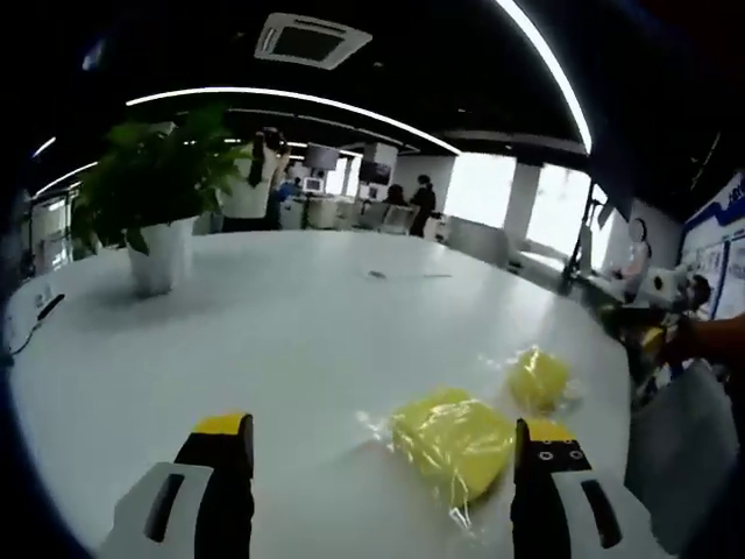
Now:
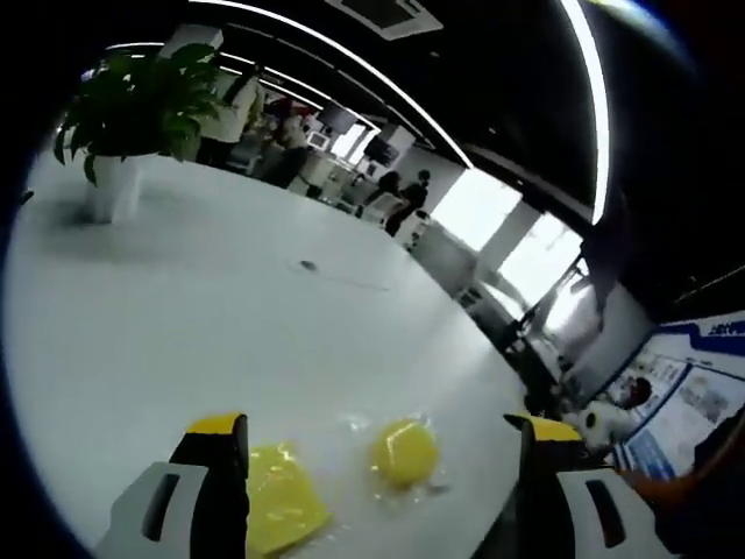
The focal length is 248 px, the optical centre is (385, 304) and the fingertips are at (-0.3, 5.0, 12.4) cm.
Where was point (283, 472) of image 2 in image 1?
[458, 410]
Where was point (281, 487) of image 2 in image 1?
[468, 421]
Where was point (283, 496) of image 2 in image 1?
[472, 429]
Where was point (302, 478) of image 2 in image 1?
[482, 408]
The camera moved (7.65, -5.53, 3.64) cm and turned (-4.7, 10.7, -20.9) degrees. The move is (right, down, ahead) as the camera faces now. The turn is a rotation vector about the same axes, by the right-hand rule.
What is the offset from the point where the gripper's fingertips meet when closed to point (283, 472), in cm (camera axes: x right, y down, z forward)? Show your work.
Match in image 1: (458, 410)
Lens distortion: too large to triangulate
Depth ≈ 14.7 cm
Right of the camera ≈ -7.9 cm
Down from the camera ≈ 13.0 cm
Offset = (right, down, depth) - fingertips = (-7.9, 13.0, 14.7) - (-0.3, 5.0, 12.4) = (-7.6, 8.0, 2.3) cm
Is that point where the fingertips would close? no
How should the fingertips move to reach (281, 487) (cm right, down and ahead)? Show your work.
Match in image 1: (468, 421)
Lens distortion: too large to triangulate
Depth ≈ 13.5 cm
Right of the camera ≈ -7.8 cm
Down from the camera ≈ 13.7 cm
Offset = (right, down, depth) - fingertips = (-7.8, 13.7, 13.5) - (-0.3, 5.0, 12.4) = (-7.5, 8.7, 1.1) cm
Is that point where the fingertips would close? no
